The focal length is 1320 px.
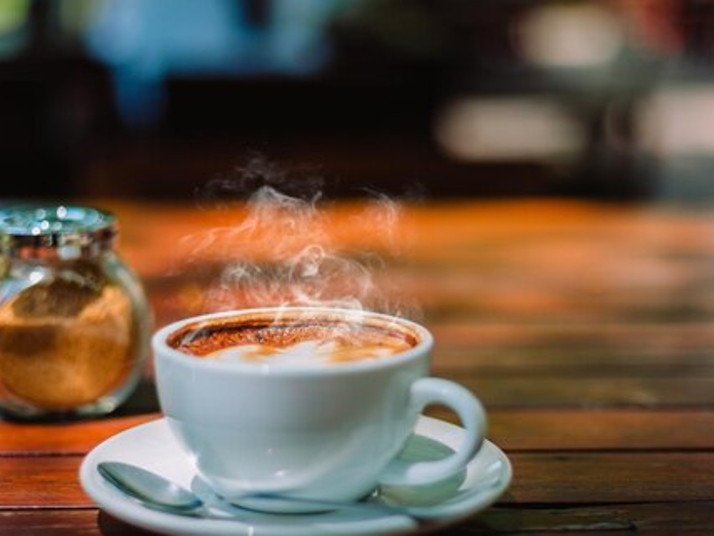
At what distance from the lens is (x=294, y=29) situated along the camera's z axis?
15.8ft

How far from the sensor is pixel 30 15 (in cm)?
565

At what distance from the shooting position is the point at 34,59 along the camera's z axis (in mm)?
4823

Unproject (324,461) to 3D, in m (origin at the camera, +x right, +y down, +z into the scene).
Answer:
(-0.02, 0.09, 0.63)

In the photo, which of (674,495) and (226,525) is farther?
(674,495)

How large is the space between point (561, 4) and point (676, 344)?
27.2 ft

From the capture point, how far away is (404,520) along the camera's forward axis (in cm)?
60

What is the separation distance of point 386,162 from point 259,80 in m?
0.49

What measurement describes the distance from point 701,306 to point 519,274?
0.71ft

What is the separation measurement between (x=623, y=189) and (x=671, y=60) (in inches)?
231

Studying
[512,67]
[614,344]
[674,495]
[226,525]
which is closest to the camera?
[226,525]

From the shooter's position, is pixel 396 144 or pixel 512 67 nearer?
pixel 396 144

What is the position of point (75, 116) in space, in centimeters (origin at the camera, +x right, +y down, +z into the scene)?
(-99, -53, 463)

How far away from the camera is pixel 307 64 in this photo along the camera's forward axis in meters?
4.38

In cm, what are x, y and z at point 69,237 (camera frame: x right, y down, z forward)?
(-19, -2, 86)

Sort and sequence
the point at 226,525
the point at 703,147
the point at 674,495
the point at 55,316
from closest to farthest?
the point at 226,525, the point at 674,495, the point at 55,316, the point at 703,147

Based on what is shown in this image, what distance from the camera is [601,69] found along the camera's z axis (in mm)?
5213

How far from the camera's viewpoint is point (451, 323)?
1181mm

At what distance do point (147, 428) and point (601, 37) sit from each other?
19.3 ft

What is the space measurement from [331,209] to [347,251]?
36cm

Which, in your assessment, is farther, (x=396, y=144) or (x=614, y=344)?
(x=396, y=144)

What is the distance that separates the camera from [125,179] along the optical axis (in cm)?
409

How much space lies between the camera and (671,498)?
710 millimetres
